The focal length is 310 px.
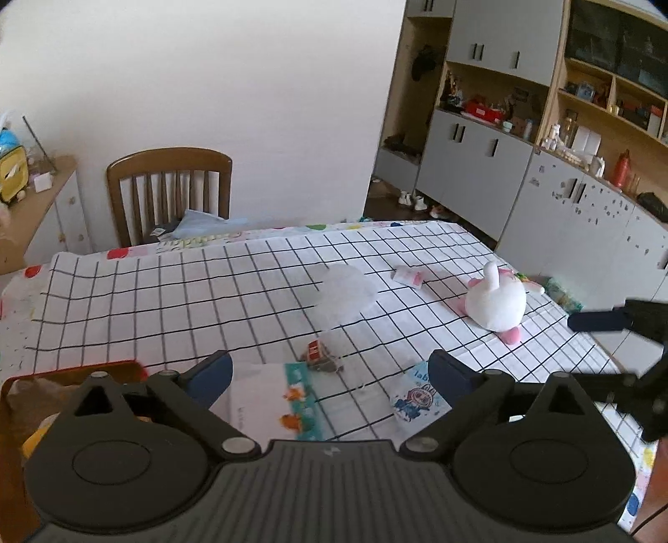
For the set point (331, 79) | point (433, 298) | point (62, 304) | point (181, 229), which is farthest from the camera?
point (331, 79)

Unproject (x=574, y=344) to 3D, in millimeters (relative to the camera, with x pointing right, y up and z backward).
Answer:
(454, -124, -443)

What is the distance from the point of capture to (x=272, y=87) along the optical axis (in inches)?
38.95

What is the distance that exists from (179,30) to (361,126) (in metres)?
0.869

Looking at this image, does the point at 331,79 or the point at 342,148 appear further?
the point at 342,148

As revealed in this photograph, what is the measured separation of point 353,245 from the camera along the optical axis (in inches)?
23.05

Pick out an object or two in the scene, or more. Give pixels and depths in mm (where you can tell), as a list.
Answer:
- clear bag [342, 288]
- checked tablecloth [187, 292]: 413 mm
- rabbit toy [496, 302]: 409 mm

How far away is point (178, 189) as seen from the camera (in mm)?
968

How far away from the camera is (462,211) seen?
2366mm

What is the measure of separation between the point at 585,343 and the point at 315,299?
52.9 cm

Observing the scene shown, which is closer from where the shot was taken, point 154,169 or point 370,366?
point 370,366

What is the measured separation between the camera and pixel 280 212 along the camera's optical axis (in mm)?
1340

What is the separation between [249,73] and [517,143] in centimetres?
183.9

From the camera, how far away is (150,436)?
0.055 m

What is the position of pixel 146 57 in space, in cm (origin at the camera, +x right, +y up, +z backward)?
(-60.3, 72.0, -69.2)

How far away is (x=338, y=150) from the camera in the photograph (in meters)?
1.292

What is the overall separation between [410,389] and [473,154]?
7.630 feet

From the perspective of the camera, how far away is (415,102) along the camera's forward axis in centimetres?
274.6
